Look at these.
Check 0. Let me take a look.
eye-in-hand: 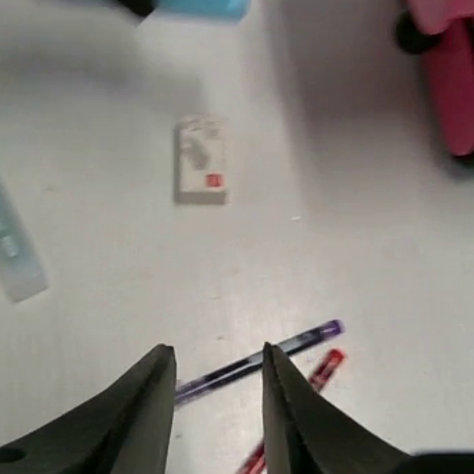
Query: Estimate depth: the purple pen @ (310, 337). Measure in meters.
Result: Estimated at 0.318 m.
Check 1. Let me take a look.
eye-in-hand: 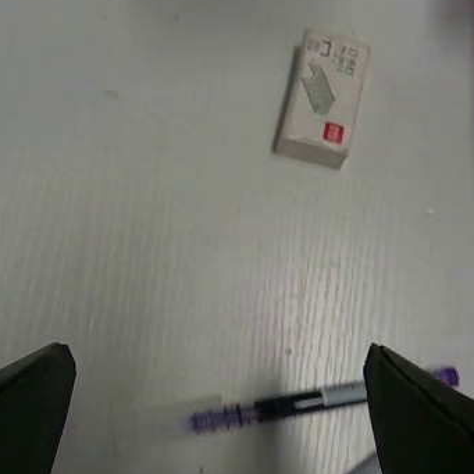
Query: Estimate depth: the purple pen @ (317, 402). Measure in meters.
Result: Roughly 0.223 m from the viewpoint.
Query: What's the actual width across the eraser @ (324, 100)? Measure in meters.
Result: That'd be about 0.030 m.
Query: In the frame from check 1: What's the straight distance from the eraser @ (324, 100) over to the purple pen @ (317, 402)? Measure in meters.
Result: I get 0.127 m.
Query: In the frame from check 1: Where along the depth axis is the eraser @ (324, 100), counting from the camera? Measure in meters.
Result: I'd estimate 0.232 m.
